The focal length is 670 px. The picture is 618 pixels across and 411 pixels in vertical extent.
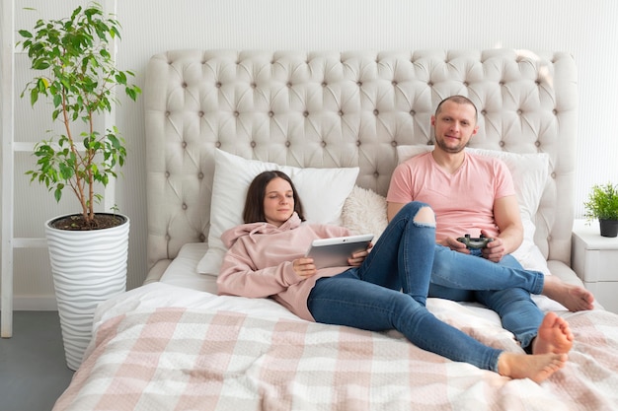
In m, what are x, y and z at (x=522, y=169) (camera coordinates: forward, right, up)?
(2.62, 0.83, 0.14)

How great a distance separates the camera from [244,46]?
2906 millimetres

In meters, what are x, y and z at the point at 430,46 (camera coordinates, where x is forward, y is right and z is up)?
(2.89, 0.52, 0.68)

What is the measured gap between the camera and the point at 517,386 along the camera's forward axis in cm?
155

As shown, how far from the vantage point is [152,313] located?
1.94 m

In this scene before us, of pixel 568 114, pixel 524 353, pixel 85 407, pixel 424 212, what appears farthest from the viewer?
pixel 568 114

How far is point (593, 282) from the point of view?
8.50 feet

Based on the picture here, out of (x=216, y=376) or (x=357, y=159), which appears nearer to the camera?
(x=216, y=376)

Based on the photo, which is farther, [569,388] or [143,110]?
[143,110]

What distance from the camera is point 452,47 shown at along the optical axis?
2.90 m

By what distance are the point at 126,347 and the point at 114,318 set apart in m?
0.27

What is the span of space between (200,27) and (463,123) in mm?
1202

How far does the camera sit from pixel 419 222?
2.07 metres

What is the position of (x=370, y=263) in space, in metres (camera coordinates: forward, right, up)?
(2.15, 0.20, -0.19)

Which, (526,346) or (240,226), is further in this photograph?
(240,226)

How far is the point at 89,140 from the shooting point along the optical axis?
8.16 feet

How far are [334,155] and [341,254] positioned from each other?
71 cm

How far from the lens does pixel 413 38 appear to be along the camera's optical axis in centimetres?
289

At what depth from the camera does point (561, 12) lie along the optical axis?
9.37ft

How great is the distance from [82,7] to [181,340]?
172 cm

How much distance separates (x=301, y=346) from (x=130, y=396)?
47 centimetres

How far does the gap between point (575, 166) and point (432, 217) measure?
104 centimetres

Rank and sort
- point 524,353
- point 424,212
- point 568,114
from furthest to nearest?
point 568,114 > point 424,212 > point 524,353
